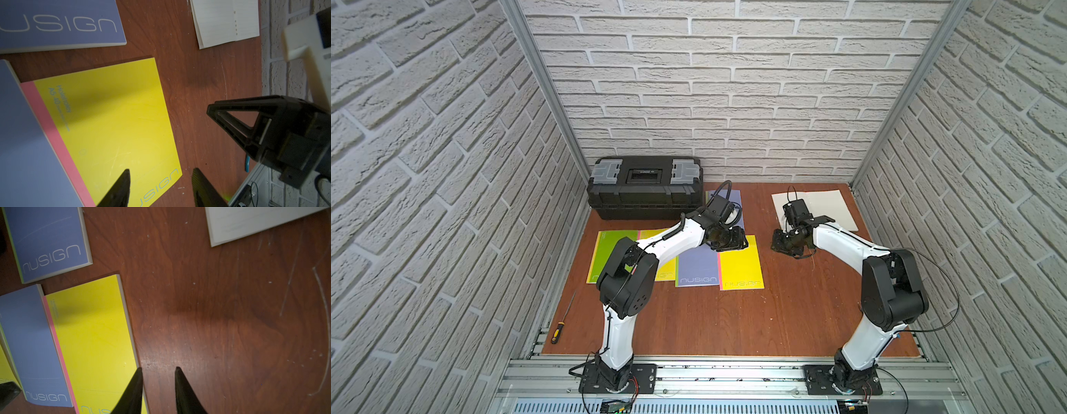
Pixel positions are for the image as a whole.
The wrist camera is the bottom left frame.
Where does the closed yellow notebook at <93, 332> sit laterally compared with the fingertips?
Left by 10.1 cm.
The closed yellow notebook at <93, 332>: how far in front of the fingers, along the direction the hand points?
7.5 cm.
